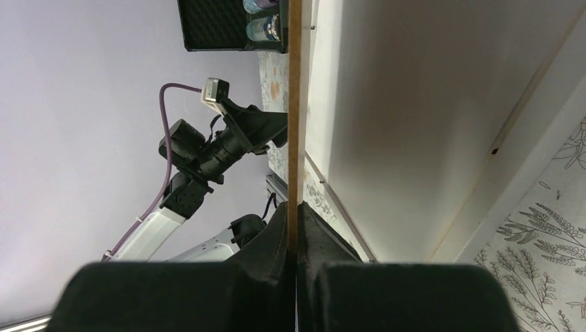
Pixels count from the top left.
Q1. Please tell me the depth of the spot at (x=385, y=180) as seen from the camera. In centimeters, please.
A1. Approx. 35.0 centimeters

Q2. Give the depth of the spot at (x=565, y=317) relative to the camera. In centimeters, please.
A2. Approx. 18.9 centimeters

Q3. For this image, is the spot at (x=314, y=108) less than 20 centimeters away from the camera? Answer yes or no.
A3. No

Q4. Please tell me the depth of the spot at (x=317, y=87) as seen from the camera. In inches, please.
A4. Approx. 19.2 inches

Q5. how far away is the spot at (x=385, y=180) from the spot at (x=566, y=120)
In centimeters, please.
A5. Approx. 19.1 centimeters

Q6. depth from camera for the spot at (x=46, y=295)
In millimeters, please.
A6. Approx. 850 millimeters

